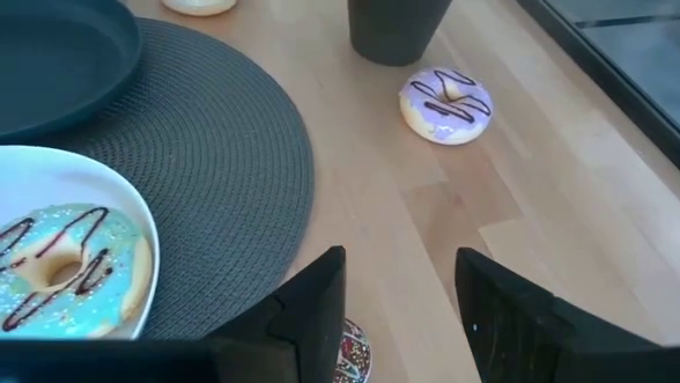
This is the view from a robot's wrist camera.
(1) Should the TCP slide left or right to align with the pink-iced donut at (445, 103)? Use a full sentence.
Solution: The side of the gripper that the pink-iced donut at (445, 103) is on is the right.
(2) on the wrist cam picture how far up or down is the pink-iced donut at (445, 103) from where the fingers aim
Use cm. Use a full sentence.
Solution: Viewed through the wrist-mounted camera, the pink-iced donut at (445, 103) is displaced vertically from the gripper's boresight by 2.7 centimetres up.
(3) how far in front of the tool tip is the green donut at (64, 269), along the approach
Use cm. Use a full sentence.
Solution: Looking down the gripper's axis, the fingertips are behind the green donut at (64, 269) by 8.9 centimetres.
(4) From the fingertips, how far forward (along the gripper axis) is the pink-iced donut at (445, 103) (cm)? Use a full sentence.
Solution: The forward offset of the pink-iced donut at (445, 103) from the gripper's fingertips along the approach axis is 23.8 centimetres.
